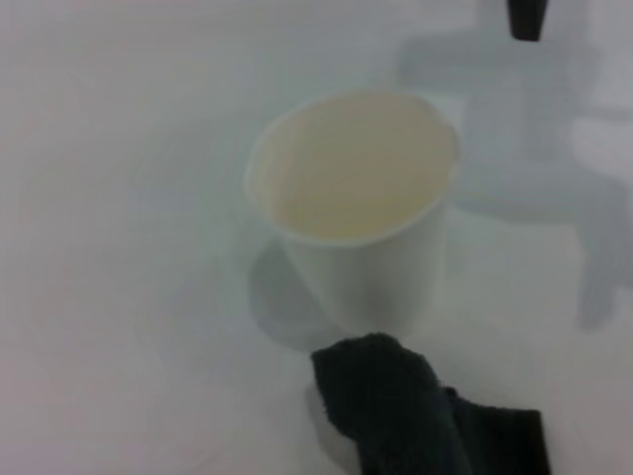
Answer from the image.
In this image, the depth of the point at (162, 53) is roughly 0.405 m.
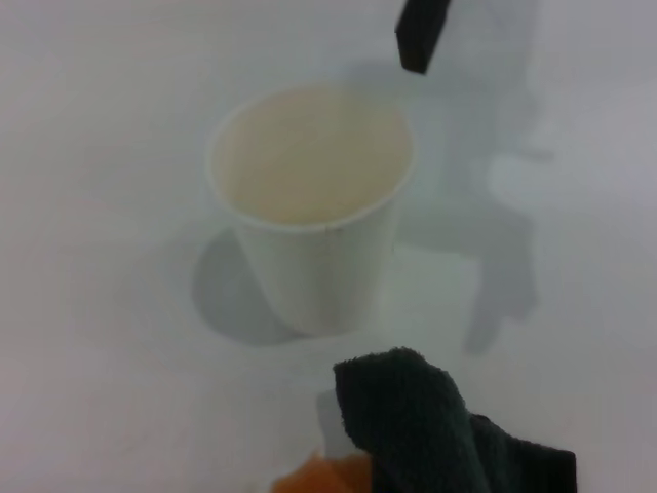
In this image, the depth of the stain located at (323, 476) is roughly 0.223 m.
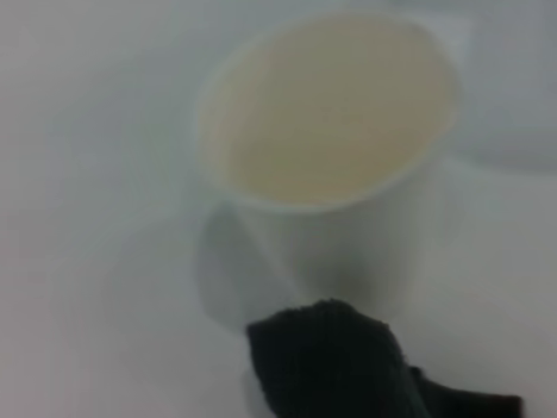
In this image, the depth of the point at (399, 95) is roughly 0.212 m.
